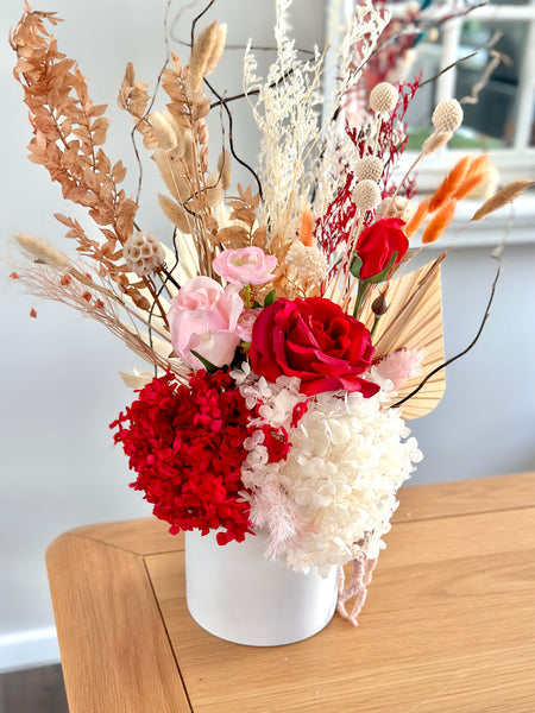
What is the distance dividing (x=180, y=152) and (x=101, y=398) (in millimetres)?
778

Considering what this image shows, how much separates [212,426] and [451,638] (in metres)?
0.39

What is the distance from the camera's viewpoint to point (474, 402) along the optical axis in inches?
66.4

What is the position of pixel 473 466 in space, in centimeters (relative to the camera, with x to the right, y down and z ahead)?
(50, 26, 174)

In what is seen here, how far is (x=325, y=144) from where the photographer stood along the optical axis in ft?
2.62

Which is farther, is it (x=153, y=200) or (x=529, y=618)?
(x=153, y=200)

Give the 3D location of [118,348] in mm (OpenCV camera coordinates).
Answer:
(-275, -14, 1336)

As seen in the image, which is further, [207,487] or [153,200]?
[153,200]

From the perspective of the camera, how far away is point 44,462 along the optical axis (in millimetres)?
1367

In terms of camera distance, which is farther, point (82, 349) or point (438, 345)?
point (82, 349)

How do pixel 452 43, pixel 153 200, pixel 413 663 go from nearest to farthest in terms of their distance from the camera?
pixel 413 663 → pixel 153 200 → pixel 452 43

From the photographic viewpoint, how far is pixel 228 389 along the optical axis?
678 mm

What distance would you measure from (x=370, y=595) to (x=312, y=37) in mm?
895

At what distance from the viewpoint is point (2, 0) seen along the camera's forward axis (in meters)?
1.08

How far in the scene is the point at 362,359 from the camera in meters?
0.63

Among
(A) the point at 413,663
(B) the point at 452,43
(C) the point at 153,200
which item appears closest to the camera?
(A) the point at 413,663

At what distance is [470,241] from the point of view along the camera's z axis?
4.83ft

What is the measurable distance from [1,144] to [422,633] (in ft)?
3.12

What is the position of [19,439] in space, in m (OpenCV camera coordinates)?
(-0.46, 0.15, 1.34)

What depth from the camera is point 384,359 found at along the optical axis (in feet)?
2.36

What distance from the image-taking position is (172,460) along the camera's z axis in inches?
25.5

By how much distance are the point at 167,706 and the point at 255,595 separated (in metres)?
0.13

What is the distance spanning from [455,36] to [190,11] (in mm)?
659
